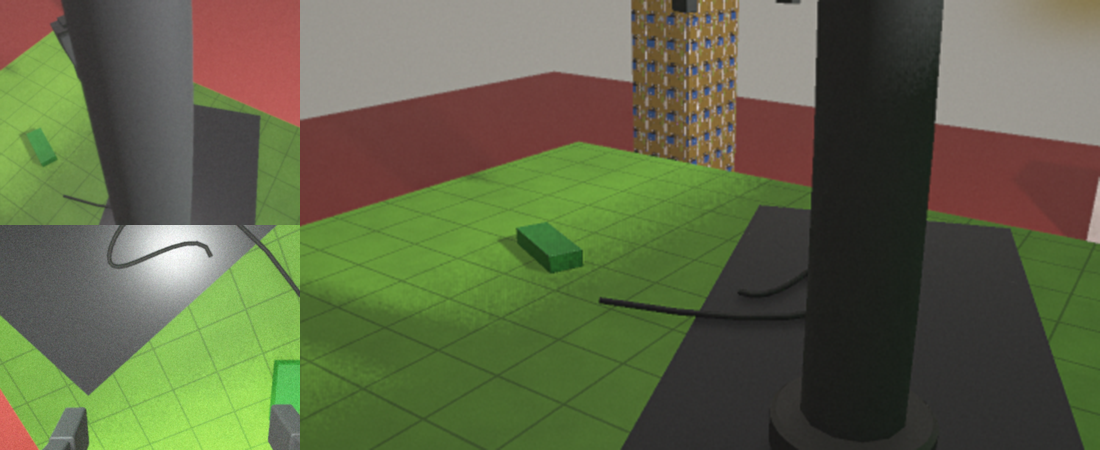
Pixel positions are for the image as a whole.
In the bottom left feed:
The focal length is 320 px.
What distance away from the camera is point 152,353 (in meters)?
0.37

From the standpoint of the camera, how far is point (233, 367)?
0.37 metres

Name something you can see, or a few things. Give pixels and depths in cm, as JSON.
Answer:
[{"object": "block", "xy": [287, 383], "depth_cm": 35.5}]

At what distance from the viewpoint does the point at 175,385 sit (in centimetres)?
37.9

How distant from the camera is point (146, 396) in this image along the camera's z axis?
385 mm

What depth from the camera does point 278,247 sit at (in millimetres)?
328

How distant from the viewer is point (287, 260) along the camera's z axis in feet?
1.09

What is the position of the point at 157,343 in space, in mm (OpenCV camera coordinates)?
(9, 7, 365)

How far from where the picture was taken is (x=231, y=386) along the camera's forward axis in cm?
37.6

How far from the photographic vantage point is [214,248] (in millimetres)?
328
